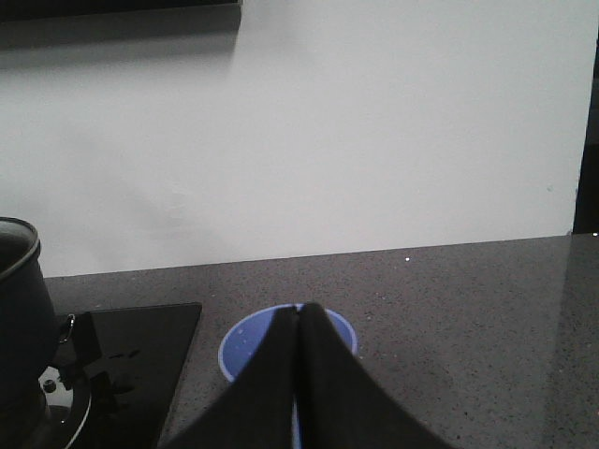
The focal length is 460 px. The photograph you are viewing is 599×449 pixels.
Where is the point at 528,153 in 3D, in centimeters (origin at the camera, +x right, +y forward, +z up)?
(27.8, 55.8, 7.2)

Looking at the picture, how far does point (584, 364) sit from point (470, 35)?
34.4 cm

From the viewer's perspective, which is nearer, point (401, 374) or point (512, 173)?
point (401, 374)

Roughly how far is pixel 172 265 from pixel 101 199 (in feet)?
0.397

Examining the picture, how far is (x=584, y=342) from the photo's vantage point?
42.1 cm

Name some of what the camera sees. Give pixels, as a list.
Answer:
- light-blue cup [245, 351]

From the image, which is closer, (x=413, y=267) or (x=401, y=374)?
(x=401, y=374)

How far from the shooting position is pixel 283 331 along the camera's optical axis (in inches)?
3.70

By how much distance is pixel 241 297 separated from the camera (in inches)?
20.66

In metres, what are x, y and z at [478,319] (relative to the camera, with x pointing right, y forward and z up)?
(0.181, 0.461, -0.105)

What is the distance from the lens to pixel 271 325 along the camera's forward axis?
100mm

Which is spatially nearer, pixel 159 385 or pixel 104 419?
pixel 104 419

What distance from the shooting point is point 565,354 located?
40.8 centimetres

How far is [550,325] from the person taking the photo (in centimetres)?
44.6

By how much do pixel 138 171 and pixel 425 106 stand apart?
0.348 m

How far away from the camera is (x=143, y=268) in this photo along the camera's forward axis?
0.611 metres

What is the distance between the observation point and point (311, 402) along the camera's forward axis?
0.074m

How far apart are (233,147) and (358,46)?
0.596 ft
